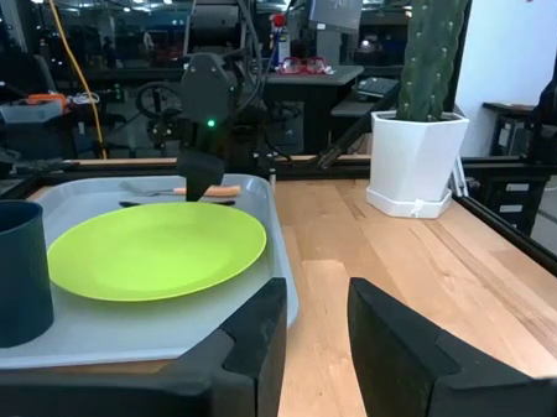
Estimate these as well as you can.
Input: what is distance of the tray at (104,332) to the camera
1. 72.4 cm
2. 17.0 cm
3. 35.0 cm
4. 8.2 cm
Output: 3.
Input: left/right + up/down from the tool axis to the tray at (104,332)
1. left 16.4 cm, then down 15.1 cm
2. left 16.4 cm, then up 15.1 cm
3. right 16.4 cm, then up 15.1 cm
4. right 16.4 cm, then down 15.1 cm
Output: 1.
Input: I need to line up with the plate at (159,251). How far sideways?
1. right 15.5 cm
2. left 15.5 cm
Output: 2.
Input: how far forward must the claw go to be level with the plate at (159,251)
1. 63.9 cm
2. 118.9 cm
3. 221.3 cm
4. 34.3 cm
Output: 4.
